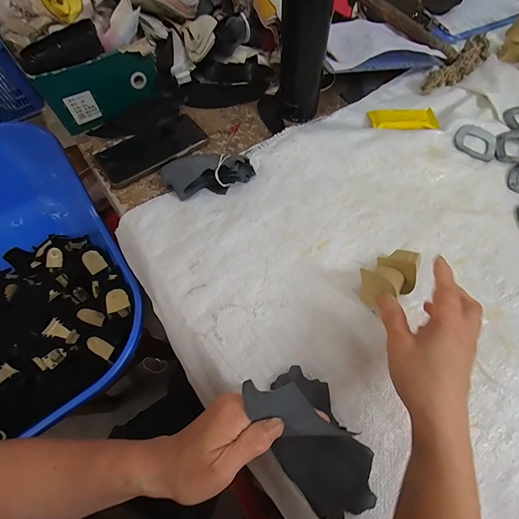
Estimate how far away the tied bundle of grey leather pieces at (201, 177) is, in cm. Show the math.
Edge pixels: (162, 181), (253, 166)
Real span ≈ 13.0 cm
Apparent span = √((253 − 162)² + (181 − 166)²) = 92 px
Focal length ≈ 300 px
Distance from the camera = focal length × real span / apparent span = 300 × 13.0 / 92 = 42.4 cm
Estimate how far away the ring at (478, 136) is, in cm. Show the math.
Edge pixels: (454, 134), (494, 157)
Real span ≈ 7.0 cm
Apparent span = √((494 − 454)² + (157 − 134)²) = 46 px
Distance from the camera = focal length × real span / apparent span = 300 × 7.0 / 46 = 45.7 cm
